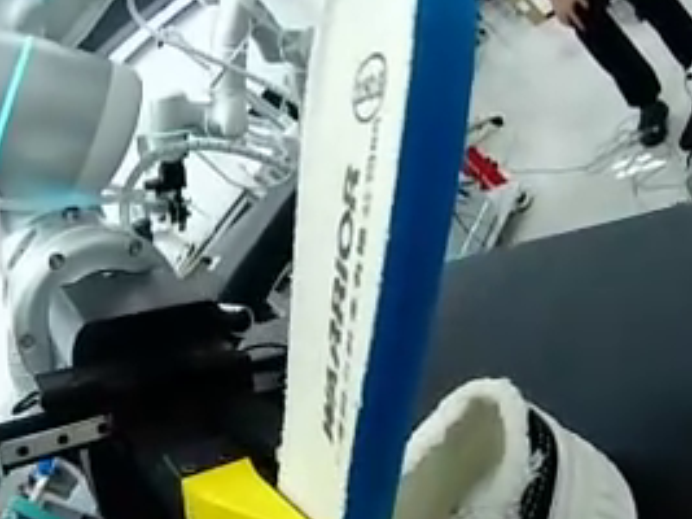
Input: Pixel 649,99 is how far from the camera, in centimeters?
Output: About 164.5 cm.
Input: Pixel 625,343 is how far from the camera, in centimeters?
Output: About 18.1 cm.
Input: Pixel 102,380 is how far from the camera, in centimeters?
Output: About 17.3 cm.
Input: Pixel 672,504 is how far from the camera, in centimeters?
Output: About 12.3 cm.
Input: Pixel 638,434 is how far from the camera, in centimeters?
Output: About 14.9 cm.
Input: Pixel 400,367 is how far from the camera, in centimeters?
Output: About 6.8 cm.
